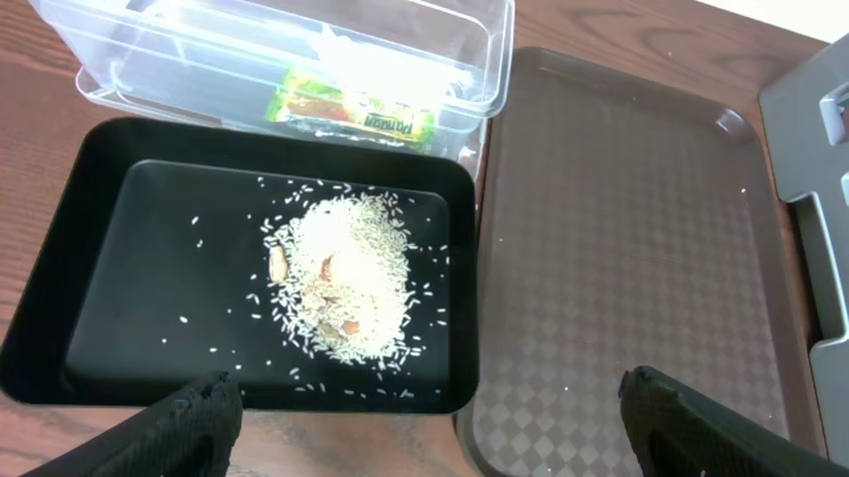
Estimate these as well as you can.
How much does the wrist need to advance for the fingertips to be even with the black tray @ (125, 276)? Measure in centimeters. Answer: Looks like 18 cm.
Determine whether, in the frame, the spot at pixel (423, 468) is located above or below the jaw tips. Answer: The spot at pixel (423, 468) appears below the jaw tips in the frame.
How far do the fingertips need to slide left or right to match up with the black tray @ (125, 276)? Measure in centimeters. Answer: Something like 21 cm to the left.
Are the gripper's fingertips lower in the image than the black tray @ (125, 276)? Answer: Yes.
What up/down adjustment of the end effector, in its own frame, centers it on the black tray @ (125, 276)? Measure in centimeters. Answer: Shift 8 cm down.
